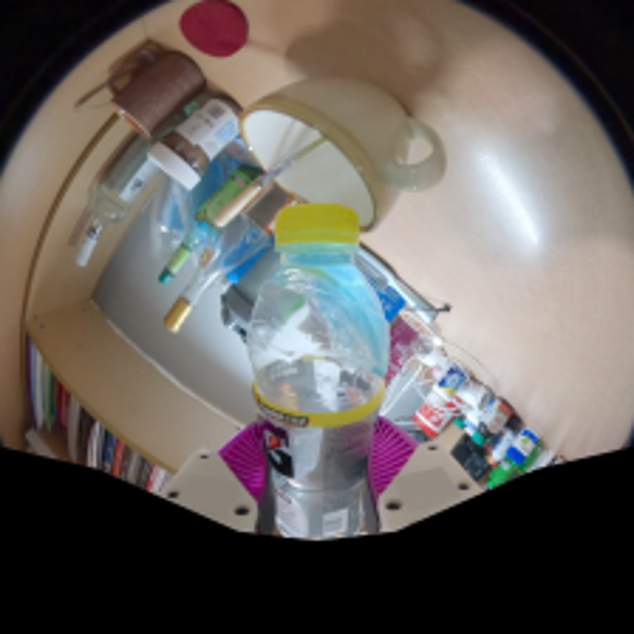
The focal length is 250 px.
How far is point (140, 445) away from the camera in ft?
0.87

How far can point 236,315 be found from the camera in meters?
0.33

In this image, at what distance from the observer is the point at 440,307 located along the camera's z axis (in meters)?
0.34

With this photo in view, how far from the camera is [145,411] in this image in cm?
34.5

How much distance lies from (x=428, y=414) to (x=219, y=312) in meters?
0.64

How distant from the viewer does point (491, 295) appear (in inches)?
8.00

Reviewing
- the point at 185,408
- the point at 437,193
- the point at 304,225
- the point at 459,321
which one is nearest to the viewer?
the point at 304,225

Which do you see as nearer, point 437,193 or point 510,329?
point 437,193

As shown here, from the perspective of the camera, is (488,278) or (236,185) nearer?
(488,278)

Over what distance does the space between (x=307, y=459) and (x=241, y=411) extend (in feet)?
2.13

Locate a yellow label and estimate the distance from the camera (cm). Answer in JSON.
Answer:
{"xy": [338, 411], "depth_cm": 8.9}

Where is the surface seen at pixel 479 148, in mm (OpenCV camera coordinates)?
(90, -93, 89)

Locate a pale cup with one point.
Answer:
(326, 137)

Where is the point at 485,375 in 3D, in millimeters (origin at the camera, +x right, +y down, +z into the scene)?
(336, 120, 404)

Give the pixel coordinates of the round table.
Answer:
(525, 213)

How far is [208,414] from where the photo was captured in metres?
0.51

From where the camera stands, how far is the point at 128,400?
0.33 m

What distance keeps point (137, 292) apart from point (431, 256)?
665 mm

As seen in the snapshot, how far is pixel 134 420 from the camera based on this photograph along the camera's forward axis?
30.2 centimetres

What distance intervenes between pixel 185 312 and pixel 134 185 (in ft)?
0.73

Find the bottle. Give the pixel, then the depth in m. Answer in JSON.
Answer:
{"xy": [312, 397], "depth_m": 0.089}
